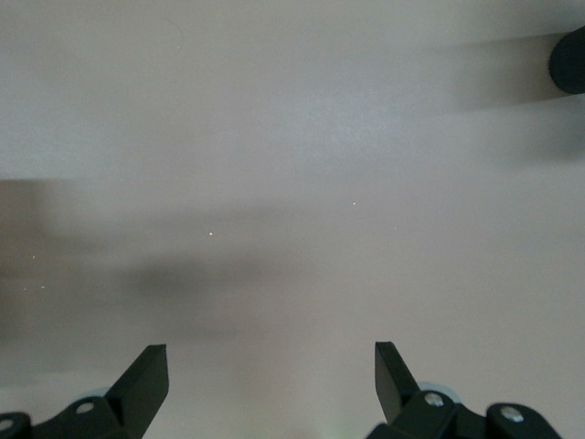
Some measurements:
Input: Which one is closer to the lens, the surface at [399, 424] or the surface at [122, 220], in this image? Reply in plain English.
Output: The surface at [399, 424], it seems.
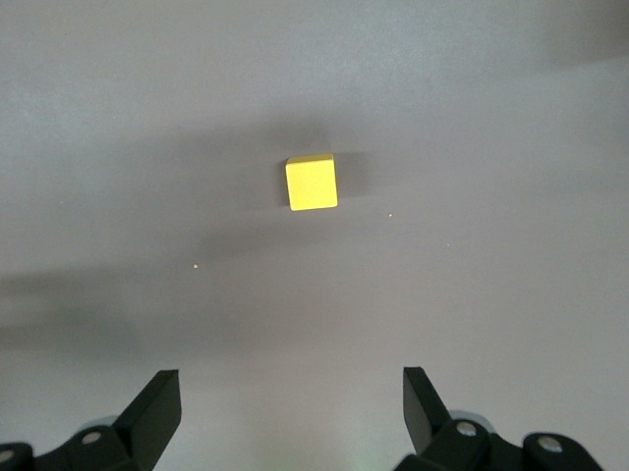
Input: Which one is closer to the lens, the surface at [150, 303] or the surface at [611, 95], in this image? Reply in plain English.
Output: The surface at [611, 95], it seems.
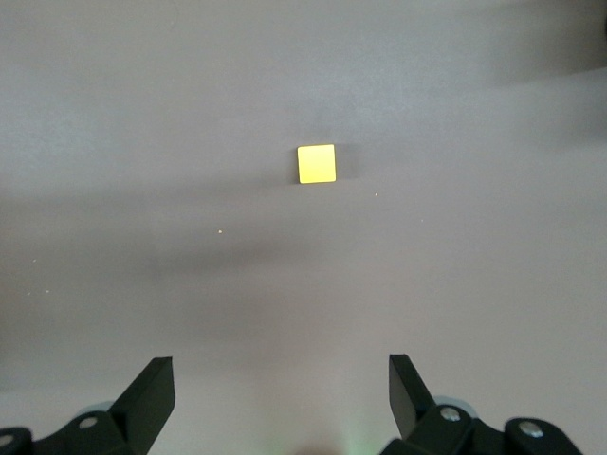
Input: Which one is closer to the lens, the surface at [10, 193] or the surface at [461, 433], in this image? Reply in plain English.
Output: The surface at [461, 433], it seems.
